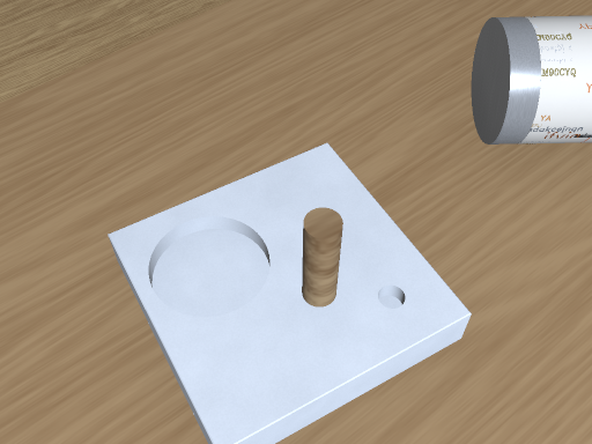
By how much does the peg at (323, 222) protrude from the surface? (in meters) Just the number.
0.049

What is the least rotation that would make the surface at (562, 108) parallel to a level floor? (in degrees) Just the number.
73

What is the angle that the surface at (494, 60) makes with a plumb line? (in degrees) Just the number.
0

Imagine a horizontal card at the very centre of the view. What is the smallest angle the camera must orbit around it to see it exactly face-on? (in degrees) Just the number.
38

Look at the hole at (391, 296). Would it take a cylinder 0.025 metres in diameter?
No.

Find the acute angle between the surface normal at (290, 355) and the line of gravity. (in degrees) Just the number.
0

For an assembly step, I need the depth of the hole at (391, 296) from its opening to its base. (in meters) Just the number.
0.009

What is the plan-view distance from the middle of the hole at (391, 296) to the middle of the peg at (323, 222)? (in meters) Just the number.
0.031

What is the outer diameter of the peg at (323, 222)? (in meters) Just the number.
0.015

